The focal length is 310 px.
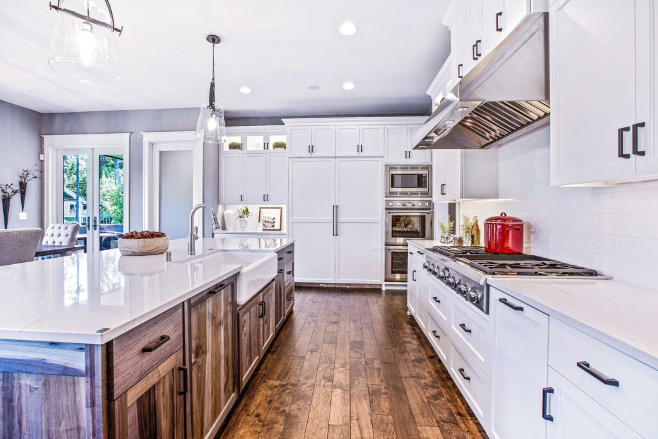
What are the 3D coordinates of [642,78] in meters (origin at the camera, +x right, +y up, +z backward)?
(1.03, 0.47, -1.02)

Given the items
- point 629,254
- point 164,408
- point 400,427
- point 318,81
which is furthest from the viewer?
point 318,81

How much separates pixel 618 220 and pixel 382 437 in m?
1.59

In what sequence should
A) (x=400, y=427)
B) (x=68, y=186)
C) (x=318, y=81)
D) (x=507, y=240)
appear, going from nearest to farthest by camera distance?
1. (x=400, y=427)
2. (x=507, y=240)
3. (x=318, y=81)
4. (x=68, y=186)

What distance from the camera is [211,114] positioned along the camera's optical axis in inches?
105

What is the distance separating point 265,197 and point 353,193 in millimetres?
1484

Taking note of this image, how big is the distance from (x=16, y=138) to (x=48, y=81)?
5.18 feet

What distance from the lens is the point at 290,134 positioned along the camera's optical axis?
15.8 feet

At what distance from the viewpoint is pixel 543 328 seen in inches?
44.4

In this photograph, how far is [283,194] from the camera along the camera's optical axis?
5078 millimetres

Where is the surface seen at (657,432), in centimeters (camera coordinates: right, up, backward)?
(75, -48, -70)

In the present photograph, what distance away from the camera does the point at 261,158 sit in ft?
16.7

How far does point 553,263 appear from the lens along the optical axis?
5.99 ft

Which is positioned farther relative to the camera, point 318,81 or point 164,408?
point 318,81

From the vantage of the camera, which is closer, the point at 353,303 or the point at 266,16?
the point at 266,16

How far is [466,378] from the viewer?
183 cm

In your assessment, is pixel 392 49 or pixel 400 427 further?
pixel 392 49

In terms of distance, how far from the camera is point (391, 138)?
4.65 metres

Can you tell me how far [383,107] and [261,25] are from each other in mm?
2622

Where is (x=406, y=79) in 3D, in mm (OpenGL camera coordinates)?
(980, 1772, -3912)

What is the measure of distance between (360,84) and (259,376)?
11.7 ft

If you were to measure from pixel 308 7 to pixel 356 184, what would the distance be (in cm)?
253

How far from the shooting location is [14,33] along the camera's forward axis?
3.00 meters
